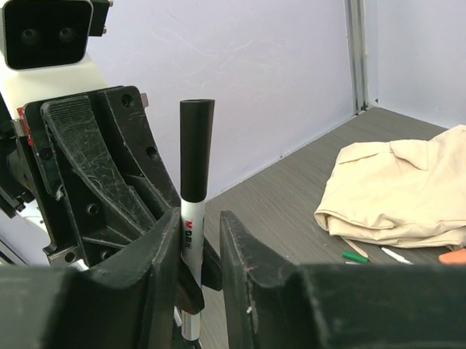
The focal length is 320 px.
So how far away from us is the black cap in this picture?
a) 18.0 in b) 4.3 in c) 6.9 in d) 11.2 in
b) 4.3 in
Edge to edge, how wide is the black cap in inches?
0.4 in.
